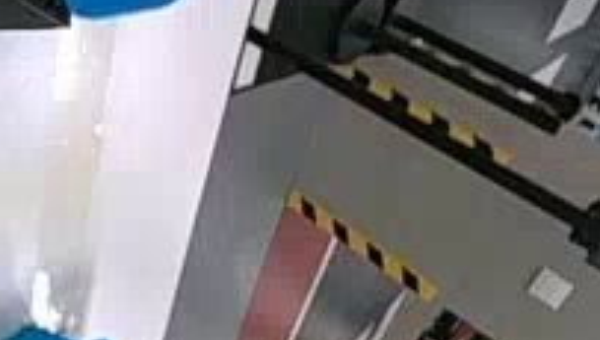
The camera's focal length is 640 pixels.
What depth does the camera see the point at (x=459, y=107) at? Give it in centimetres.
265.2
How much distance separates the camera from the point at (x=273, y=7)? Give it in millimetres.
2073
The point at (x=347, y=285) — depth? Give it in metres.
4.684
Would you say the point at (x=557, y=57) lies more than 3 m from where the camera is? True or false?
true
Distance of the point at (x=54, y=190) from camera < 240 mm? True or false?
false
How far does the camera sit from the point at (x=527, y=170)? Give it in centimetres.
241.4
